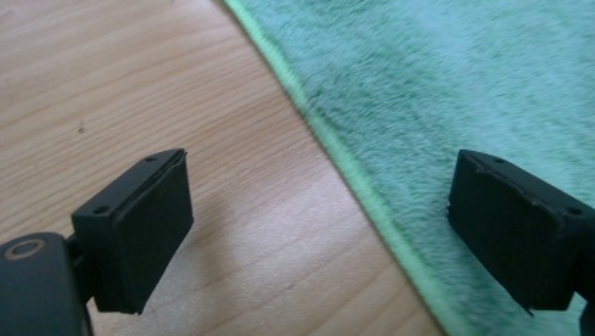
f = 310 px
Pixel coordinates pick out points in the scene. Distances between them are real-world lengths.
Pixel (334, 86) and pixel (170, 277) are 9.4 centimetres apart.
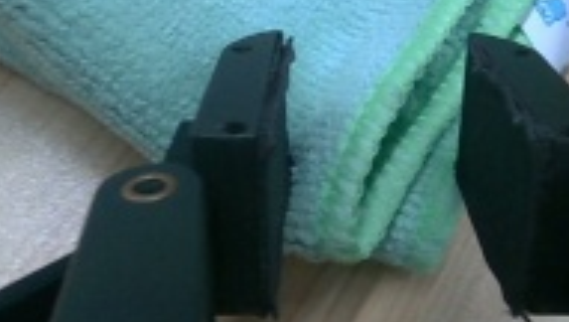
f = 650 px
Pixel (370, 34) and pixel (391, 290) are 4.8 centimetres apart.
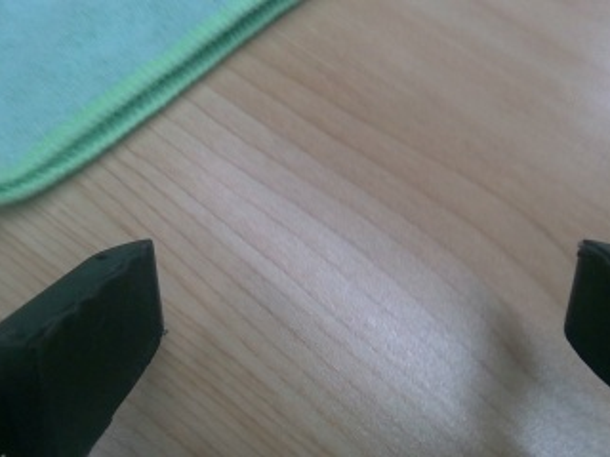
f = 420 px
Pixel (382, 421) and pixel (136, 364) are 5.8 centimetres apart.
